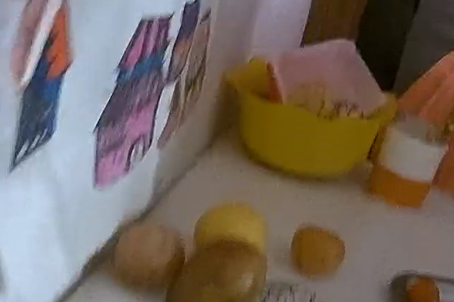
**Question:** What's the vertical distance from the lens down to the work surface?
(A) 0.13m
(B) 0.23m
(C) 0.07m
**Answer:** (B) 0.23m

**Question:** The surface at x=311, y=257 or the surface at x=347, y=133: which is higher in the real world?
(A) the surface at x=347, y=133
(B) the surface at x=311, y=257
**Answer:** (A) the surface at x=347, y=133

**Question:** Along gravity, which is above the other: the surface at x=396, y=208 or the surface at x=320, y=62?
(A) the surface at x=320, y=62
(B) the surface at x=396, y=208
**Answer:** (A) the surface at x=320, y=62

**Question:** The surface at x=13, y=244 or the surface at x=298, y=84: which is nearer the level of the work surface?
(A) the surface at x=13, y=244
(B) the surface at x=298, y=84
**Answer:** (A) the surface at x=13, y=244

